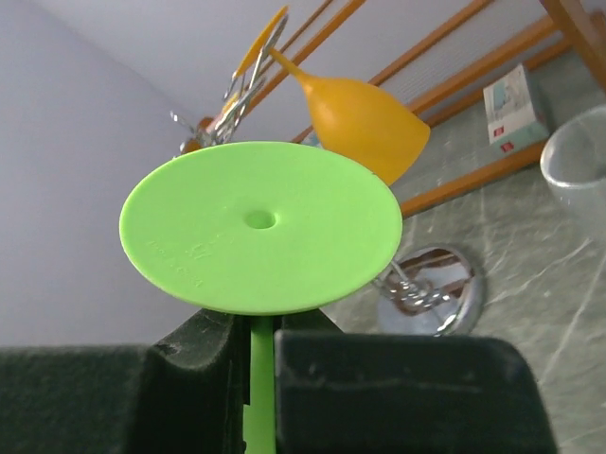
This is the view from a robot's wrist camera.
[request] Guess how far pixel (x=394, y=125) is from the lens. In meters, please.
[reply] 0.357m
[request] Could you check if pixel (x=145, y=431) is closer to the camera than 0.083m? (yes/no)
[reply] yes
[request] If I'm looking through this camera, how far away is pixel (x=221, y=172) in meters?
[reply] 0.122m
